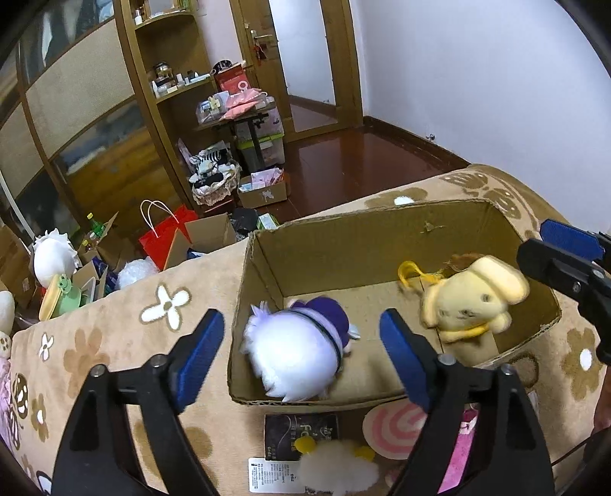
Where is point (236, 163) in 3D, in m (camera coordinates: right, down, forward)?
(-0.365, -0.481, 1.218)

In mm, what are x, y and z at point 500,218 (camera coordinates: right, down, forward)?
(191, -30, 167)

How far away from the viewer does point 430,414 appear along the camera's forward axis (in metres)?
0.05

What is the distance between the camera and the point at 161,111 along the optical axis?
0.82 meters

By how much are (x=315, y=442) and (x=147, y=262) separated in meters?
0.88

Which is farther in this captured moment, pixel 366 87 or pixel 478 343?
pixel 366 87

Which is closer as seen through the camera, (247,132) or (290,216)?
(290,216)

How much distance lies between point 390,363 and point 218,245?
69.6 cm

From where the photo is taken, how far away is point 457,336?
180mm

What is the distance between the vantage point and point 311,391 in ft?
0.42

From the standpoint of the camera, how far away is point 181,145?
1.09 metres

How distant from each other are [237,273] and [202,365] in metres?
0.25

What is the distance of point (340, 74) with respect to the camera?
4.934 ft

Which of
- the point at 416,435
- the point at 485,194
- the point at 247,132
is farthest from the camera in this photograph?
the point at 247,132

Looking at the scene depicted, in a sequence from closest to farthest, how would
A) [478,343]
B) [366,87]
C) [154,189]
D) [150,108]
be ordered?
[478,343], [150,108], [154,189], [366,87]

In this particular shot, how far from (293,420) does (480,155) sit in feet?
4.86

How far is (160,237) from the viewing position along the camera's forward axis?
68.4 cm

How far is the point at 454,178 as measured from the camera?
15.14 inches

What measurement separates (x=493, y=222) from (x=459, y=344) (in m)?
0.13

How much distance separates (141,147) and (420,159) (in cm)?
171.0

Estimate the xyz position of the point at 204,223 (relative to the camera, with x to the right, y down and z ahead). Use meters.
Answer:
(-0.324, -0.088, 0.734)

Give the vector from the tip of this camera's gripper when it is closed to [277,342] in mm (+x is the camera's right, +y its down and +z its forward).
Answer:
(-15, 21, 5)

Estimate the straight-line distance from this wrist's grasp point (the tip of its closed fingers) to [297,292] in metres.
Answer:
0.14

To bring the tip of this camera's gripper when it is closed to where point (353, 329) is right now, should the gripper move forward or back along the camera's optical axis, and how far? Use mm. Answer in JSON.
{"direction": "forward", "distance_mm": 102}

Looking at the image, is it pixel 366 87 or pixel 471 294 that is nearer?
pixel 471 294

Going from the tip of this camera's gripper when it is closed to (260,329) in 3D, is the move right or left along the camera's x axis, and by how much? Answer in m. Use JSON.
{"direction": "left", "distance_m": 0.027}

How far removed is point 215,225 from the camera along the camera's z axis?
73.3 centimetres
